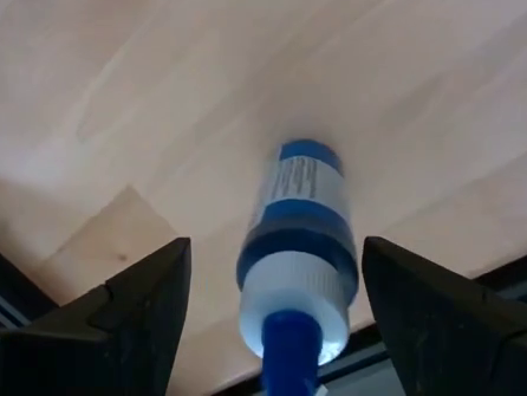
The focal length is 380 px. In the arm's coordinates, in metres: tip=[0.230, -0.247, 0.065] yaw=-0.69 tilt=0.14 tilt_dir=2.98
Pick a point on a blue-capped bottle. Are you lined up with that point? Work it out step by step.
Blue-capped bottle: at (295, 264)
Spot straight below the gripper: (265, 253)
Offset right in the image: about 0.008 m
Offset up in the image: about 0.005 m, after correcting for the viewing angle (in raw pixels, the point is below the landing spot)
Image right, in the arm's axes = (cos(yaw), sin(yaw)) = (cos(-0.69), sin(-0.69)) = (0.771, -0.637)
Image up, in the arm's axes = (-sin(yaw), cos(yaw)) = (0.637, 0.771)
Move = offset right * image right + offset up * image up = 0.008 * (0.771, -0.637) + 0.005 * (0.637, 0.771) = (0.009, -0.001) m
Target = tip + move = (0.230, -0.247) + (0.009, -0.001) = (0.239, -0.248) m
Distance to move = sqrt(0.009^2 + (-0.001)^2) = 0.009 m
Lined up (within 0.02 m)? 0.009 < 0.02, so yes
